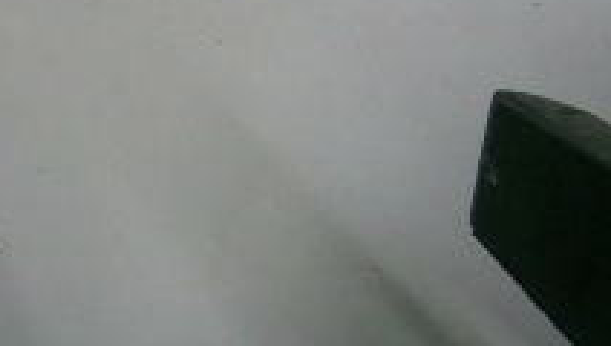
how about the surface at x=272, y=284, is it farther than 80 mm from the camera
Yes.
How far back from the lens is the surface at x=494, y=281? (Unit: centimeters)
14.5 cm.
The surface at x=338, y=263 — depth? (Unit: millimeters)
149 mm.
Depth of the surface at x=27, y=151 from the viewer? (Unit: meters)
0.171 m.
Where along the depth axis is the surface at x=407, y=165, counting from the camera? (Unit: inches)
6.3 in.
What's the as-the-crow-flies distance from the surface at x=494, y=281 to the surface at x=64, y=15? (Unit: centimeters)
14.7 cm.
